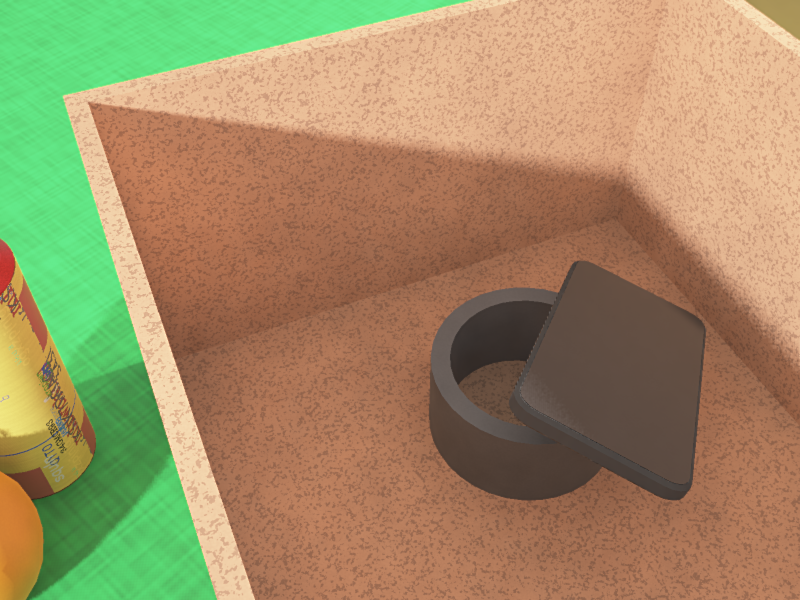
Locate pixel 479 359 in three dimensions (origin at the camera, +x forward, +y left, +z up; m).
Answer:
(0.471, -0.042, -0.031)

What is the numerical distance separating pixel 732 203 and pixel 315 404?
23.5 cm

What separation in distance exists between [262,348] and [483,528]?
0.157m

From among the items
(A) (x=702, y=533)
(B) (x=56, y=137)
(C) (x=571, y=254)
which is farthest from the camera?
(B) (x=56, y=137)

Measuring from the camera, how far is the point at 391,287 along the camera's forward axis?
1.690 feet

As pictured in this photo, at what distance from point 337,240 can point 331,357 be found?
6.4cm

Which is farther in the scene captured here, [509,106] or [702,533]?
[509,106]

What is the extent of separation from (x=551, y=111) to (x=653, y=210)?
94 millimetres

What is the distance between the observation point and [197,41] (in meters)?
0.704

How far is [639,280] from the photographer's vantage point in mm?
521

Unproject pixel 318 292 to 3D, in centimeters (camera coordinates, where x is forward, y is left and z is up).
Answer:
(49.3, 4.5, 0.4)

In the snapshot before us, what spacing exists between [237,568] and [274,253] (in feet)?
0.831

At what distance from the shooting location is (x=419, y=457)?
44.0 centimetres

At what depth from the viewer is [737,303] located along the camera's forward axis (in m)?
0.469

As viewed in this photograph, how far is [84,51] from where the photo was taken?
27.36 inches

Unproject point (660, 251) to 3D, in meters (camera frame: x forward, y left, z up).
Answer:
(0.521, -0.152, 0.028)

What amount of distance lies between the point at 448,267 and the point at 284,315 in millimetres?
101

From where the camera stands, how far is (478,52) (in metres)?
0.423

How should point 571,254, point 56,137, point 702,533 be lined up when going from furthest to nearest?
point 56,137 > point 571,254 > point 702,533

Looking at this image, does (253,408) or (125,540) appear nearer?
(125,540)

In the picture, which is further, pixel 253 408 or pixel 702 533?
pixel 253 408

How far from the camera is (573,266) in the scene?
1.494 feet

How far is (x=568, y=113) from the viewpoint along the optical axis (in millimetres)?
476
